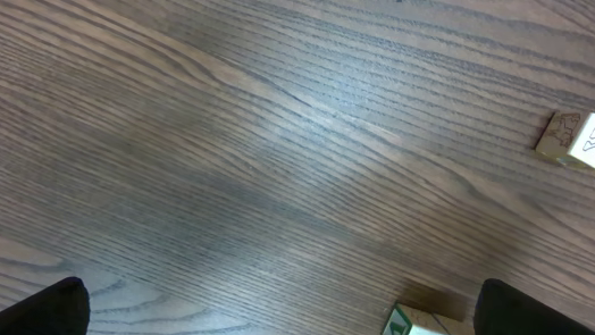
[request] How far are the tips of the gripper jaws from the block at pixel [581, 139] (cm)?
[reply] around 25.0 centimetres
